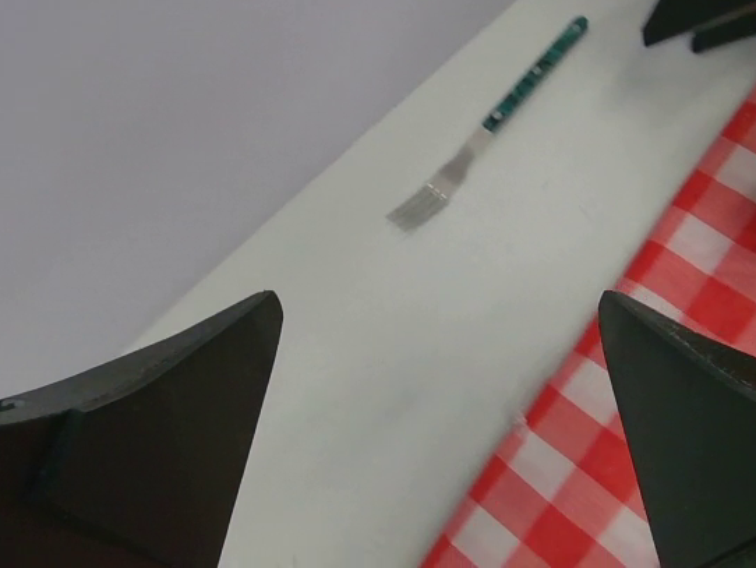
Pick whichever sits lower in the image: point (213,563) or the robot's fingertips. Point (213,563) is lower in the image.
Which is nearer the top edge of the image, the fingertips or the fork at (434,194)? The fork at (434,194) is closer to the top edge than the fingertips.
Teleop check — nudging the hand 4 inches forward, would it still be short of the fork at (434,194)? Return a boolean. True
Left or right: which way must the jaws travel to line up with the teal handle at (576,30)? Looks like right.
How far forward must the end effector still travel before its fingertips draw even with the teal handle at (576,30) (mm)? Close to 308 millimetres.
